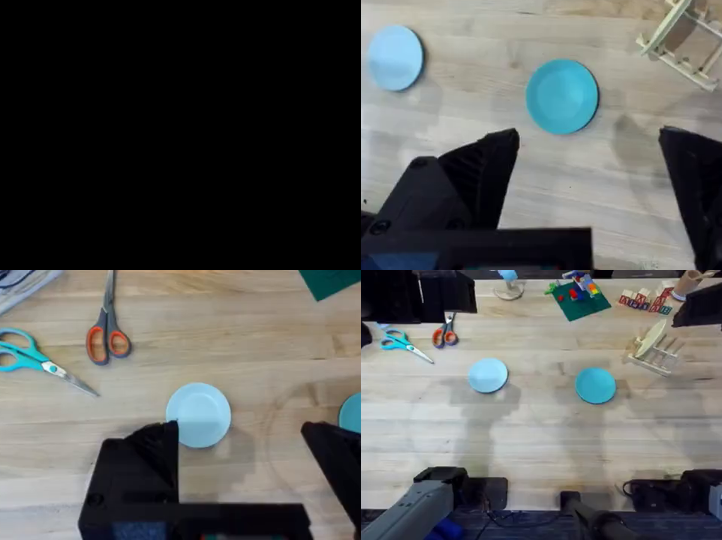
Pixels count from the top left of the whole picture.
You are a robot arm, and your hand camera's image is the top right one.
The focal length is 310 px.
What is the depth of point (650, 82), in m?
0.45
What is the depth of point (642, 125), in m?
0.45
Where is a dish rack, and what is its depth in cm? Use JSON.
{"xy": [691, 37], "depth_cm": 43.5}
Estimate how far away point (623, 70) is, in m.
0.46
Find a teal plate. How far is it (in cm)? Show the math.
Position in the image: (562, 97)
Edge pixels: (562, 59), (562, 134)
Apparent size = 134 − 59 = 75 px
Real size ≈ 11.4 cm
Depth = focal length × real size ÷ apparent size = 310 × 11.4 ÷ 75 = 47.1 cm
